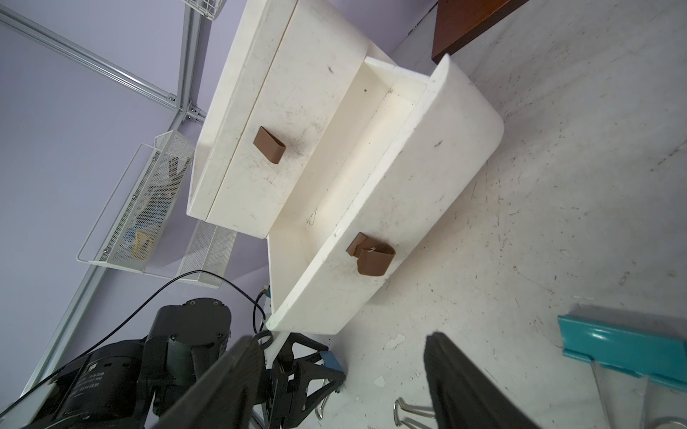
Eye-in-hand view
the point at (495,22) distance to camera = 0.324 m
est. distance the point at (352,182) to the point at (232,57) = 0.264 m
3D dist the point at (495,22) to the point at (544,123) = 0.181 m
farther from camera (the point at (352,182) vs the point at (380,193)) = the point at (352,182)
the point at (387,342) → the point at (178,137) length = 0.659 m
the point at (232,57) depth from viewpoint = 0.370 m
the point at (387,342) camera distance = 0.302 m
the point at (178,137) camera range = 0.619 m
